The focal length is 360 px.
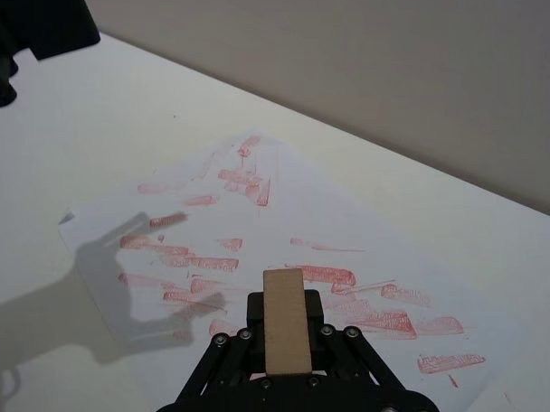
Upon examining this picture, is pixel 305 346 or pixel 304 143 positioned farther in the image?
pixel 304 143

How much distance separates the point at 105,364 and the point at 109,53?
0.454 meters

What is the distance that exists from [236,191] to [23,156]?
22.3 cm

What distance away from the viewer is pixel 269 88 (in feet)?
1.393

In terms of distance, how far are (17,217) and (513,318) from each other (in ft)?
1.275

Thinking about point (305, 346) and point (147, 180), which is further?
point (147, 180)

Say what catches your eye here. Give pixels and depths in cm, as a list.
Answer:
- small pale wooden stamp (285, 319): 15.2 cm
- white worktop (121, 111): 40.8 cm

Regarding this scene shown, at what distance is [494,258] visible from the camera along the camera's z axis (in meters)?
0.272

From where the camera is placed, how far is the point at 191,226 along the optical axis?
0.954 feet

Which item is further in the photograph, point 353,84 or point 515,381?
point 353,84

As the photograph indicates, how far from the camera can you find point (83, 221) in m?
0.293

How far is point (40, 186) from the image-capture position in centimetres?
32.2

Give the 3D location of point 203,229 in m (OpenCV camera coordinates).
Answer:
(-0.058, 0.019, 0.288)

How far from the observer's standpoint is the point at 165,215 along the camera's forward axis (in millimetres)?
299

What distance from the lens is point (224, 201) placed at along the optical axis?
31.0 cm

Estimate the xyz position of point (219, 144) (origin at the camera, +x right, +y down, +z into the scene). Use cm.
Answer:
(-5.7, -6.3, 36.6)

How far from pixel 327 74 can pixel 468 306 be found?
9.84 inches

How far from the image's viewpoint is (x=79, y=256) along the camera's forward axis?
27.0 centimetres
